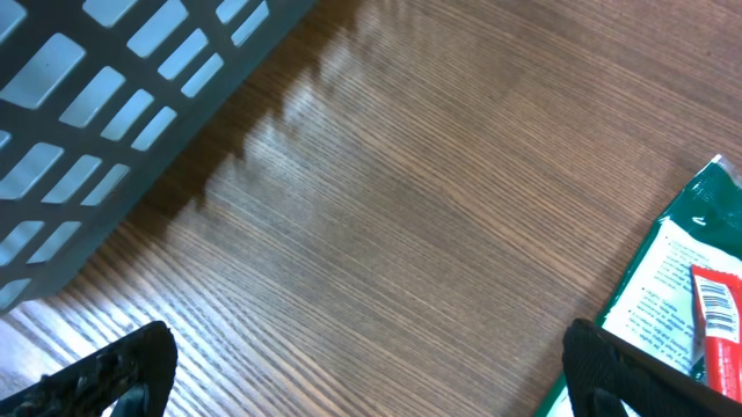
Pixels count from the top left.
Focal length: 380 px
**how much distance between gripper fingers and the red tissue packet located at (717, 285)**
Looks like 21.4cm.

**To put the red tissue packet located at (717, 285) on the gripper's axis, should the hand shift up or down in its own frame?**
Move the gripper down.

